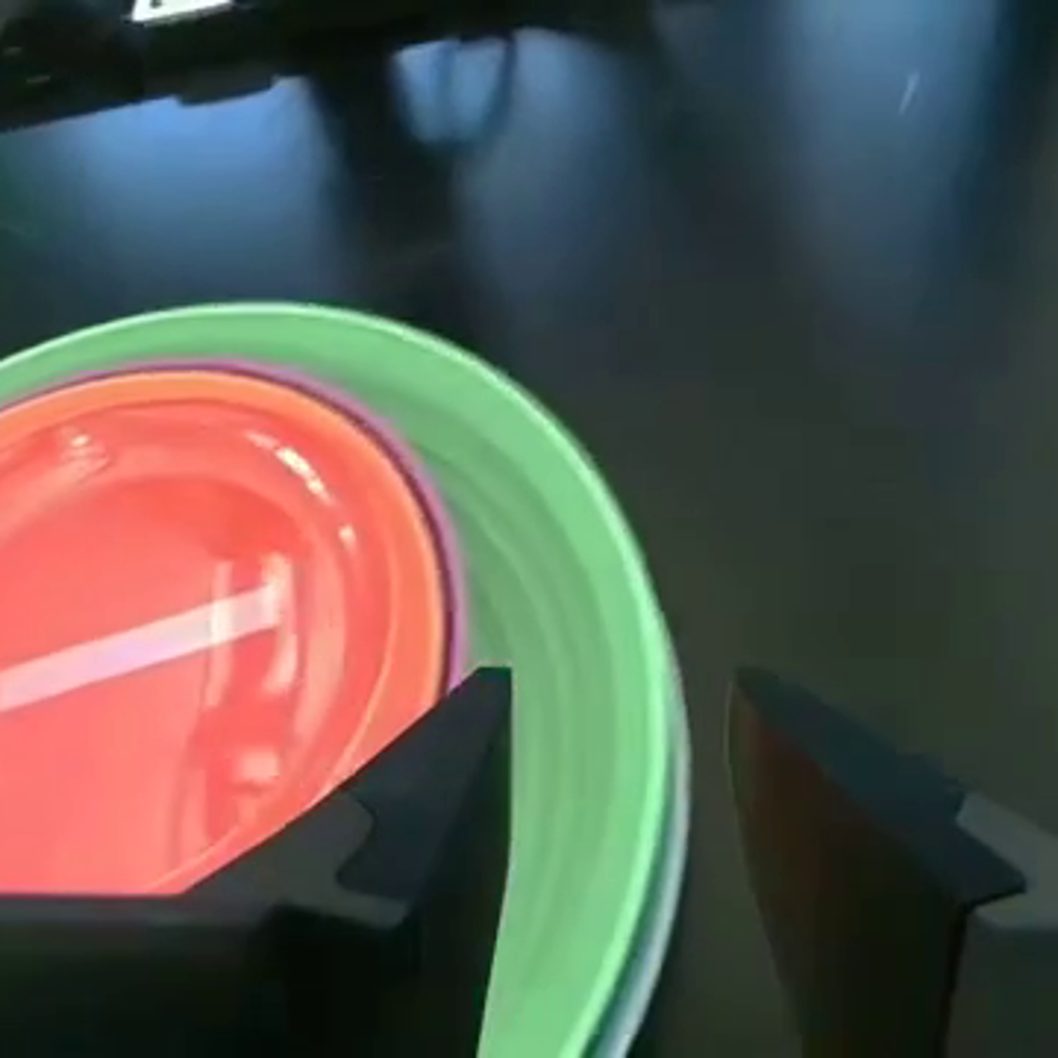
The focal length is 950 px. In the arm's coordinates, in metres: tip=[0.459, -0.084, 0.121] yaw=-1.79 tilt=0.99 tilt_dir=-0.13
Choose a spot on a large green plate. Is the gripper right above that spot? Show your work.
Large green plate: pixel (568, 589)
Spot straight below the gripper: (656, 937)
Error right in the picture ≈ -0.013 m
Error up in the picture ≈ 0.074 m
Picture right, in the arm's axes = (cos(yaw), sin(yaw)) = (cos(-1.79), sin(-1.79)) = (-0.217, -0.976)
Picture up, in the arm's axes = (-sin(yaw), cos(yaw)) = (0.976, -0.217)
Move = error right × picture right + error up × picture up = -0.013 × (-0.217, -0.976) + 0.074 × (0.976, -0.217) = (0.075, -0.003) m
Goal = tip + move = (0.459, -0.084) + (0.075, -0.003) = (0.534, -0.087) m
Length of the move = √(0.075² + (-0.003)²) = 0.075 m
Lined up (within 0.02 m)? 0.075 ≥ 0.02, so no
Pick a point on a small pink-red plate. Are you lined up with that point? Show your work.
Small pink-red plate: pixel (24, 706)
Spot straight below the gripper: (656, 937)
Error right in the picture ≈ -0.154 m
Error up in the picture ≈ 0.059 m
Picture right, in the arm's axes = (cos(yaw), sin(yaw)) = (cos(-1.79), sin(-1.79)) = (-0.217, -0.976)
Picture up, in the arm's axes = (-sin(yaw), cos(yaw)) = (0.976, -0.217)
Move = error right × picture right + error up × picture up = -0.154 × (-0.217, -0.976) + 0.059 × (0.976, -0.217) = (0.091, 0.138) m
Goal = tip + move = (0.459, -0.084) + (0.091, 0.138) = (0.550, 0.054) m
Length of the move = √(0.091² + 0.138²) = 0.165 m
Lined up (within 0.02 m)? 0.165 ≥ 0.02, so no
